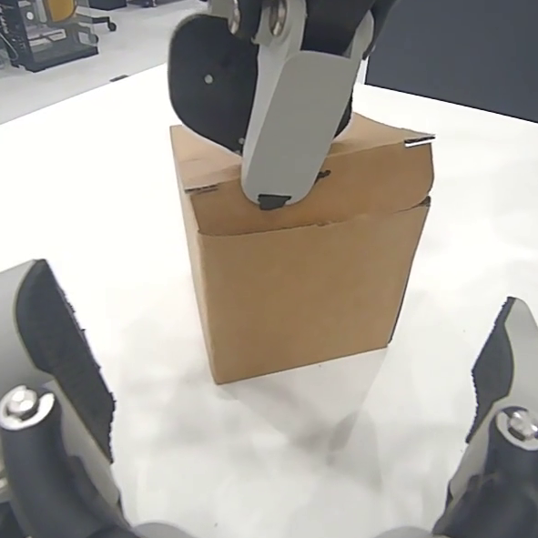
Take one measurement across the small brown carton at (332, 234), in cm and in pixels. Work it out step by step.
Physical span: about 8.7 cm
Opposite edges: (190, 256), (425, 220)
Span in pixels = sqrt((425 - 190)^2 + (256 - 220)^2) = 238 px
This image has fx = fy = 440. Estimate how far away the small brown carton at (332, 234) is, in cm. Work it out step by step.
Depth = focal length * physical span / span in pixels = 440 * 8.7 / 238 = 16.1 cm
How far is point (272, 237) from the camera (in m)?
0.149
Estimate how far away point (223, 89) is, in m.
0.135
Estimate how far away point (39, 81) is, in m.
2.461
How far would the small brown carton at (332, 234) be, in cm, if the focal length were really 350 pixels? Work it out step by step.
Depth = focal length * physical span / span in pixels = 350 * 8.7 / 238 = 12.8 cm
